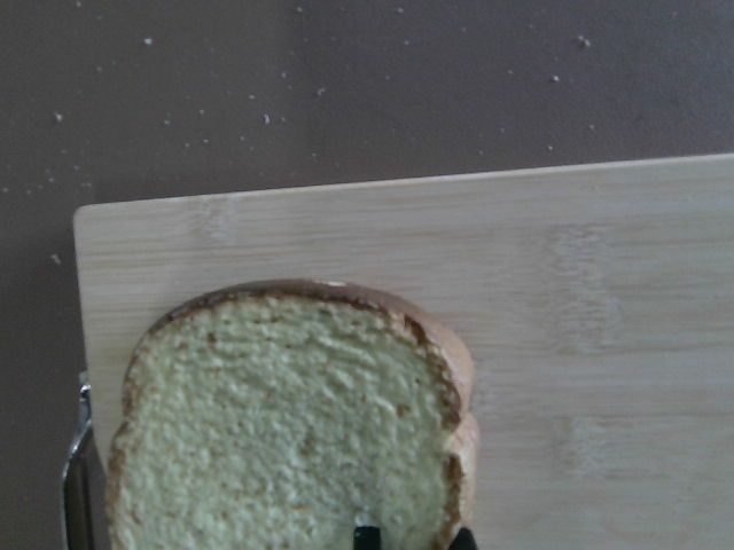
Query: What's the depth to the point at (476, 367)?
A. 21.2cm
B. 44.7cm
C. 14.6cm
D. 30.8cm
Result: C
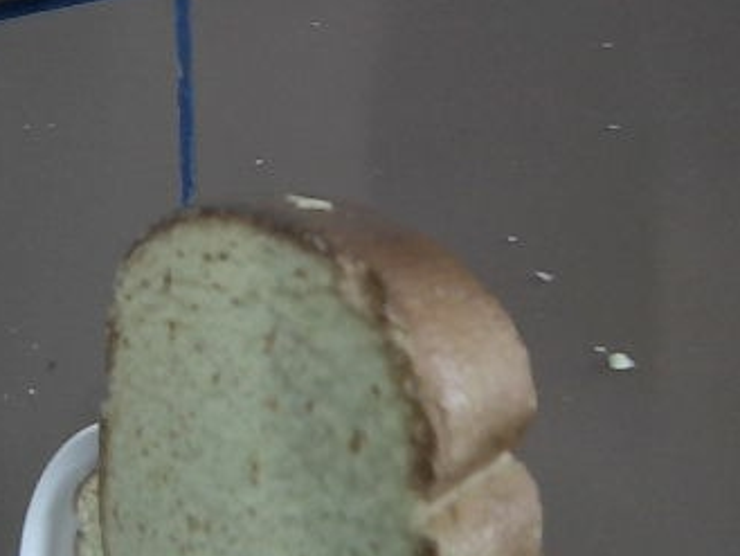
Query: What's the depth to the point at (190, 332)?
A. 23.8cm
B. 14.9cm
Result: B
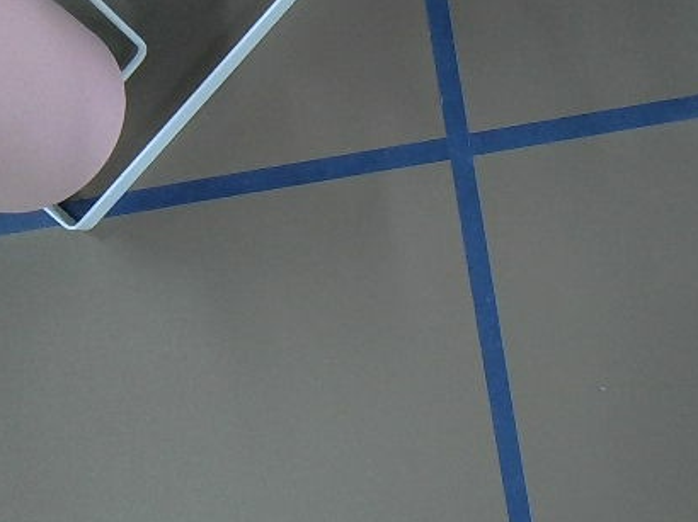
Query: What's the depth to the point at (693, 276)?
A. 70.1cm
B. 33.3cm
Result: B
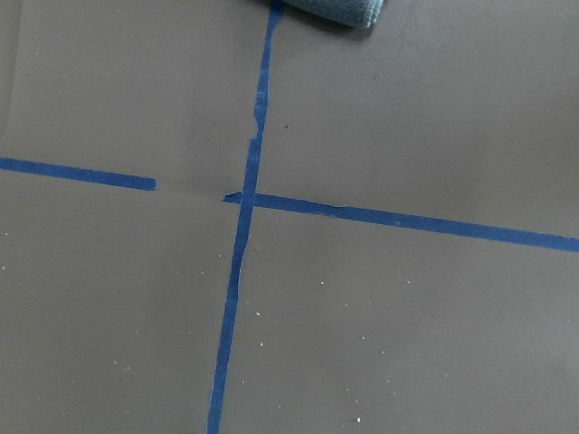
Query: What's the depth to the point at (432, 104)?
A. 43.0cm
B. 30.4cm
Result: B
